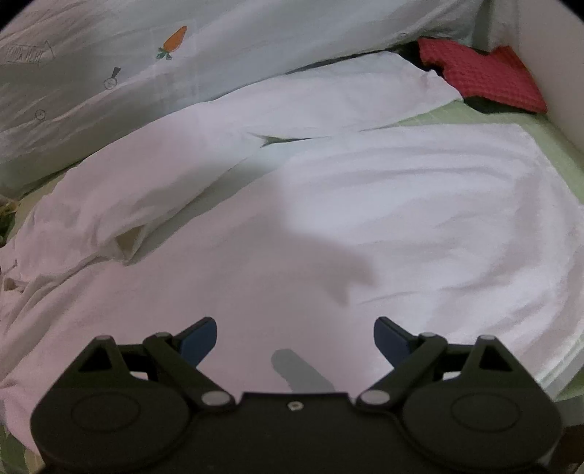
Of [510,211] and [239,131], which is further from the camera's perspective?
[239,131]

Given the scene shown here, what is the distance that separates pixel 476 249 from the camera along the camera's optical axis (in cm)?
21.4

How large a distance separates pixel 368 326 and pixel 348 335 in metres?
0.017

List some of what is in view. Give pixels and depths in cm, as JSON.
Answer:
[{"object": "white shirt", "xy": [365, 219], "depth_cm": 24.6}, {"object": "red cloth", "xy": [482, 77], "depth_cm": 33.9}]

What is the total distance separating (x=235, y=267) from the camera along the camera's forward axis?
23.4 centimetres

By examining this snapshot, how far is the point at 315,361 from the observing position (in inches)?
7.17

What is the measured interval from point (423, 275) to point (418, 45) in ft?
1.717

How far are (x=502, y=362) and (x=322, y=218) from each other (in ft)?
0.673

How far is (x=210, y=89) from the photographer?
16.33 inches

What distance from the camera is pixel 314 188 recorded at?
27.4cm

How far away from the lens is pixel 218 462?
0.117ft

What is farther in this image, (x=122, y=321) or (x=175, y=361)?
(x=122, y=321)

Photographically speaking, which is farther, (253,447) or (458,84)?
(458,84)

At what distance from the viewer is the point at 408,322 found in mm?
189

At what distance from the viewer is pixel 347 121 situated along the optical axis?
340 mm

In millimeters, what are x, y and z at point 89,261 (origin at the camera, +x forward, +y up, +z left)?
(258, -10, 254)

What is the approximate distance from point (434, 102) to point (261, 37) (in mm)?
318

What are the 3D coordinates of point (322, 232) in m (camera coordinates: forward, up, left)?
(0.244, 0.018, -0.021)
